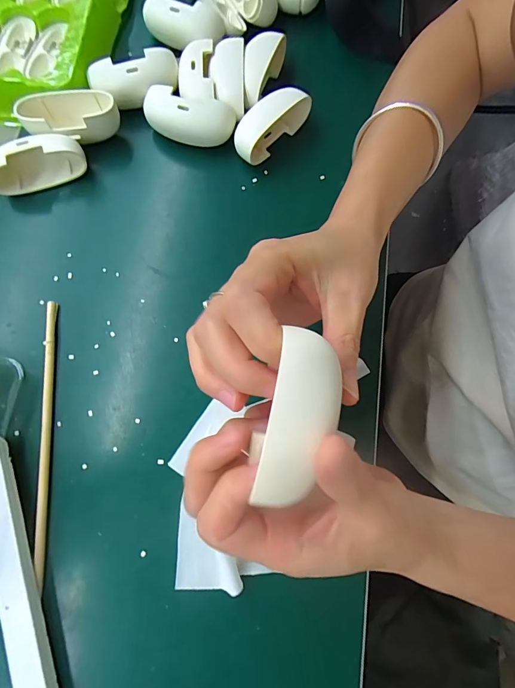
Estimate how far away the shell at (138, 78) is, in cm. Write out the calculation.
Opposite edges: (89, 87), (178, 67)
Physical size ≈ 7.0 cm
Size in the image = √((178 - 89)² + (87 - 67)²) = 91 px
Focal length ≈ 340 px
Distance = focal length · physical size / size in the image = 340 · 7.0 / 91 = 26.2 cm
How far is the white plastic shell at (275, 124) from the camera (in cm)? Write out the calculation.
Opposite edges: (237, 153), (304, 92)
Physical size ≈ 7.1 cm
Size in the image = √((304 - 237)² + (153 - 92)²) = 91 px
Distance = focal length · physical size / size in the image = 340 · 7.1 / 91 = 26.5 cm
